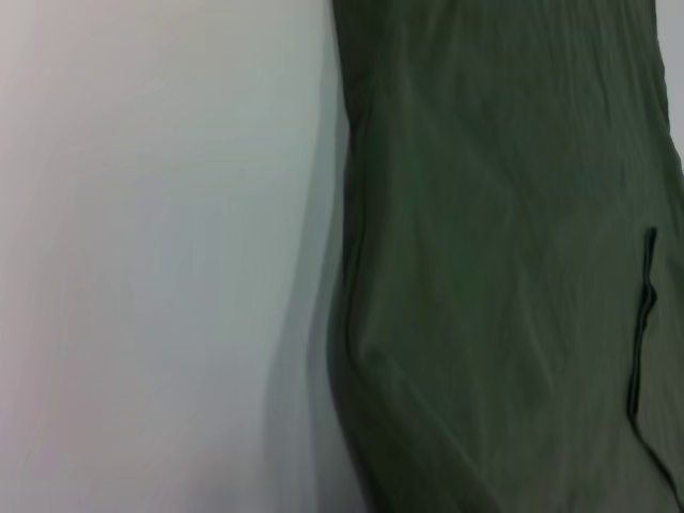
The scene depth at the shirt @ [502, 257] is 29.9 cm.
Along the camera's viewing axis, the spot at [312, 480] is 18.1 cm out.
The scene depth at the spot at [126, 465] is 14.0 cm.
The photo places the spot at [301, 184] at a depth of 20.2 cm.
